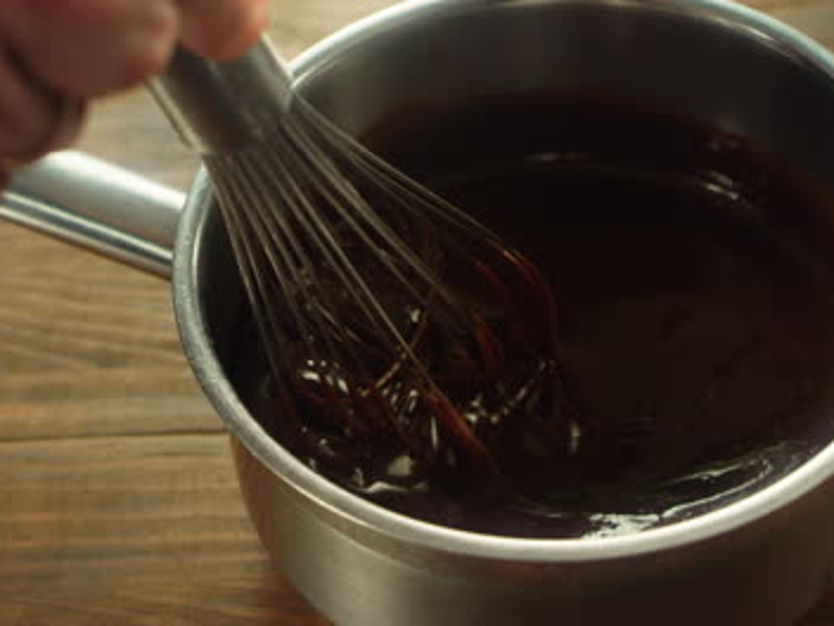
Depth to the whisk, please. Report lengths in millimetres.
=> roughly 536 mm
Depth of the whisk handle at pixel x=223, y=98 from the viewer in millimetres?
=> roughly 447 mm
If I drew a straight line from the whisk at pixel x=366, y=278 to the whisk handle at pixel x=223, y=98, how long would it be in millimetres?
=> roughly 97 mm
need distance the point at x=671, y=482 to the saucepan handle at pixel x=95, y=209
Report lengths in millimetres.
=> roughly 132 mm
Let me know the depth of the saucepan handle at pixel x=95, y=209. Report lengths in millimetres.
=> roughly 503 mm
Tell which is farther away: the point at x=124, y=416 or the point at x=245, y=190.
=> the point at x=124, y=416
